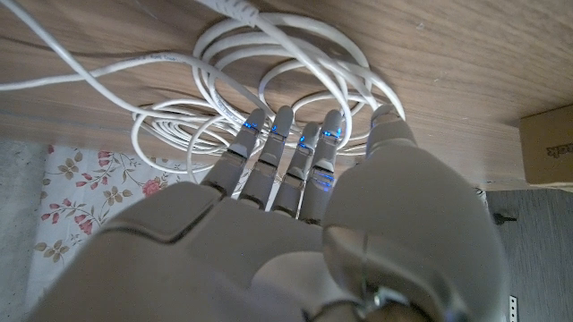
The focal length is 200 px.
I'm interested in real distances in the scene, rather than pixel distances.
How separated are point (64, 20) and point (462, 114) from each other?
0.345 m

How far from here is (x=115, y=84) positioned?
0.674ft

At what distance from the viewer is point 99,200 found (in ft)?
1.853

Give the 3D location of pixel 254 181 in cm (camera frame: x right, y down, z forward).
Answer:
(-2.1, 0.7, 11.7)

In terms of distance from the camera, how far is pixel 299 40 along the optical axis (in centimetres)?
13.0

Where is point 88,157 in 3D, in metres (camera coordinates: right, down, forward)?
(-0.574, -0.027, 0.566)

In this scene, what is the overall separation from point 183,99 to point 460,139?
361mm

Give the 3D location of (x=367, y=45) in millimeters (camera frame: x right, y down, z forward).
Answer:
(52, -76, 133)

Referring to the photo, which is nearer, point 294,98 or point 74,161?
point 294,98

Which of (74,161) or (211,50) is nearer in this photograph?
(211,50)

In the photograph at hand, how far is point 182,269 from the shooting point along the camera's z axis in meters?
0.050

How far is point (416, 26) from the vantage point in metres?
0.118

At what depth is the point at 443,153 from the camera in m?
0.348

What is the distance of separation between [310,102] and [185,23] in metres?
0.120

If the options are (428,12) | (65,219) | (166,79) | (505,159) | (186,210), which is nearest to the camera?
(186,210)

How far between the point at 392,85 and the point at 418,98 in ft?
0.126

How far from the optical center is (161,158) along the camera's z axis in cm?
61.0

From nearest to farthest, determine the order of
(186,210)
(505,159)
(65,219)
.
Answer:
1. (186,210)
2. (505,159)
3. (65,219)

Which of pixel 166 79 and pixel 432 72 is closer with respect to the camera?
pixel 432 72

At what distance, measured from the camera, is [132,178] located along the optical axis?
591mm

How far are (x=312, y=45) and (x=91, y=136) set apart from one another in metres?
0.508

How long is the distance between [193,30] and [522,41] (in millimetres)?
208

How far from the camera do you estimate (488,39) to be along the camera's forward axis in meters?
0.123
